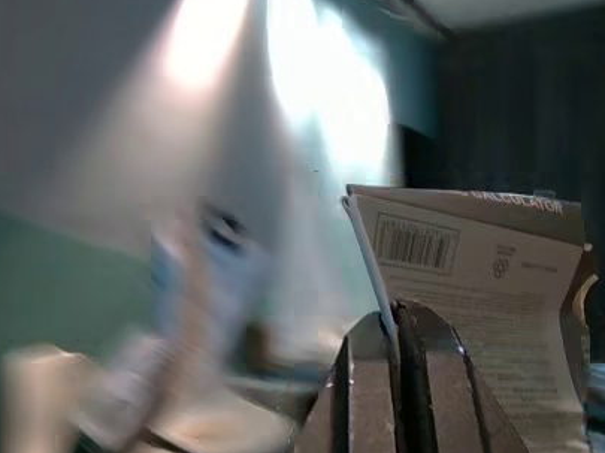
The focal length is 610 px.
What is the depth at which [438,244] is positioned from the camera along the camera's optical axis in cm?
13.4

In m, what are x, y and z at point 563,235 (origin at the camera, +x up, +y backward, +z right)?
(-0.002, -0.156, 0.070)

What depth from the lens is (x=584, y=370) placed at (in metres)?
0.153

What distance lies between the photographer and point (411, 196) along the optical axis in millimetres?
134

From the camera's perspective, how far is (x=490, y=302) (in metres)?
0.143

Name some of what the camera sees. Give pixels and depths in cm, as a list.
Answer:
- card [501, 334]: 14.4 cm

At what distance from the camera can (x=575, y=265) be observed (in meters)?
0.157

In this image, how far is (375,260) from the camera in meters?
0.122

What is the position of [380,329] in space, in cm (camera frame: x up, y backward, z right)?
(-1.6, -9.5, 1.2)

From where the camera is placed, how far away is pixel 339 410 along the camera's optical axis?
79mm

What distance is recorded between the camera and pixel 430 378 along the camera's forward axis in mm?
78
